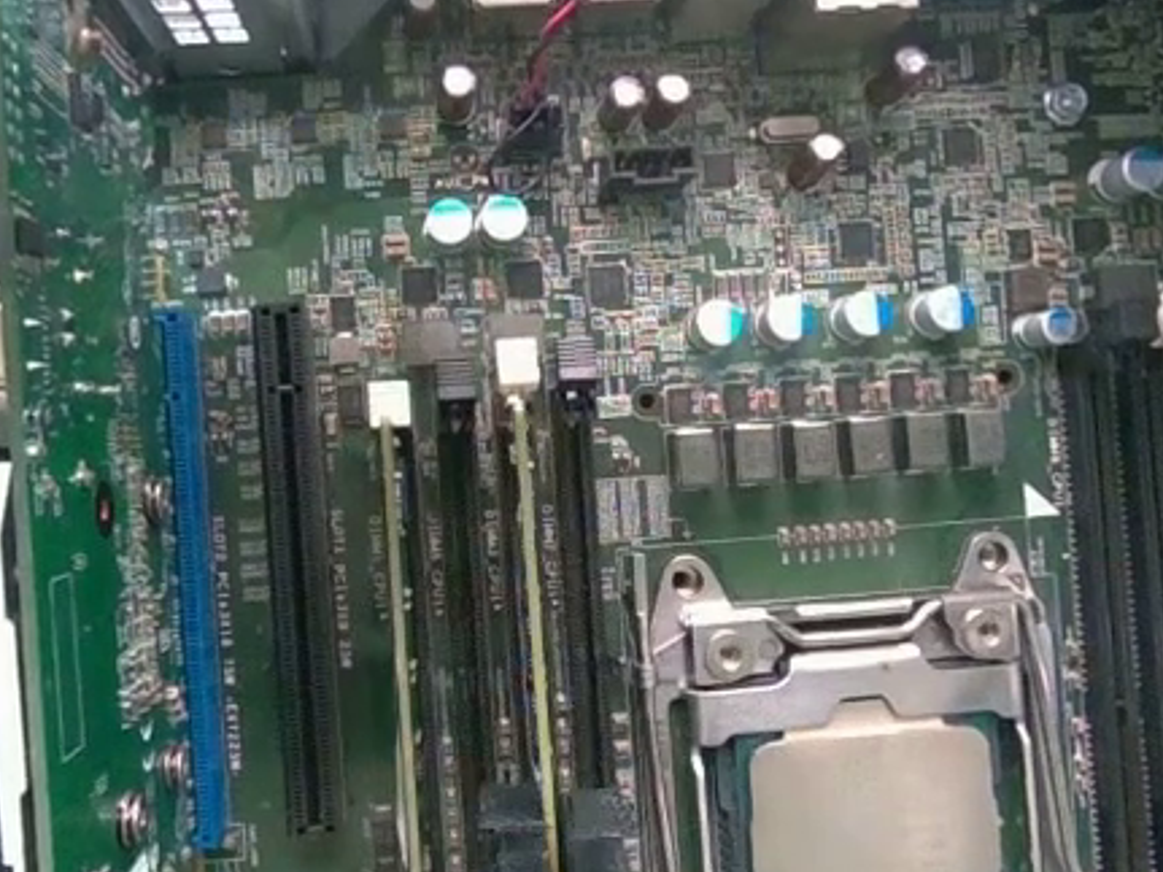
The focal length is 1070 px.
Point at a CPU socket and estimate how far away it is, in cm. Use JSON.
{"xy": [870, 803], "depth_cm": 18.4}
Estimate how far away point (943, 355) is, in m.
0.194
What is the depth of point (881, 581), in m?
0.193
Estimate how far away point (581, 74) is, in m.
0.189
